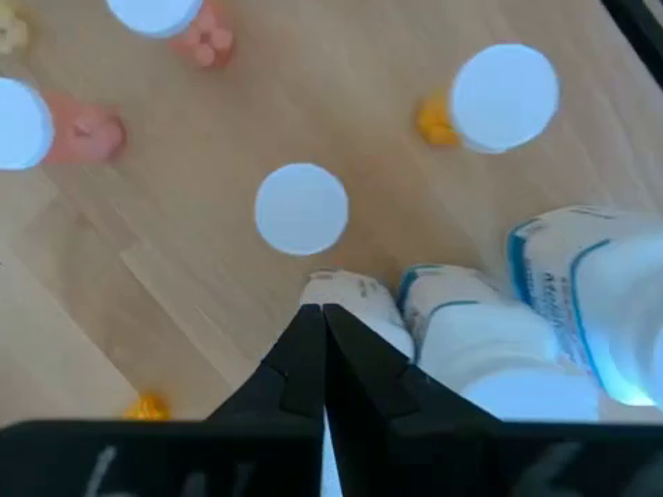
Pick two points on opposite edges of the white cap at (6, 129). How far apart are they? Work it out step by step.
Real span ≈ 2.6 cm
Endpoints: (6, 79), (6, 169)
Span in the image = 169 - 79 = 90 px
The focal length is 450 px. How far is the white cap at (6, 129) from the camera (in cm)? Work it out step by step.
Depth = focal length × real span / span in the image = 450 × 2.6 / 90 = 13.0 cm
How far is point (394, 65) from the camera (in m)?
0.168
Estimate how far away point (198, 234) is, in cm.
18.8
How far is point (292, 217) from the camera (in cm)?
12.6
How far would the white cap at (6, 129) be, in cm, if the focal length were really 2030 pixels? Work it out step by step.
Depth = focal length × real span / span in the image = 2030 × 2.6 / 90 = 58.6 cm
